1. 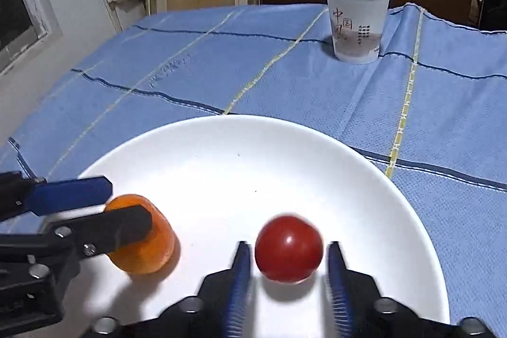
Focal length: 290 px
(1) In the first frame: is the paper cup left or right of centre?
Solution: Right.
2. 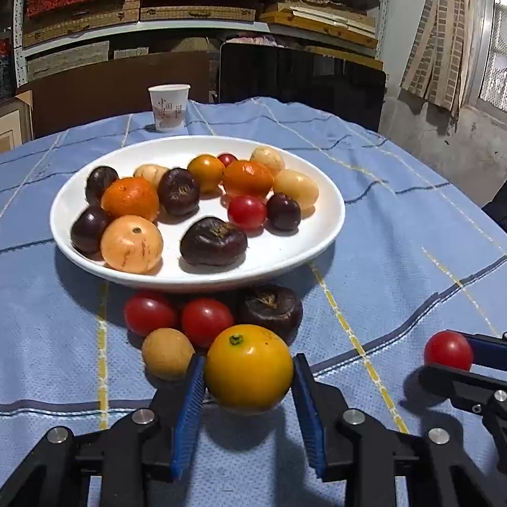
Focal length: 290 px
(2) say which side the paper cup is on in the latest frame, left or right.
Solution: Left.
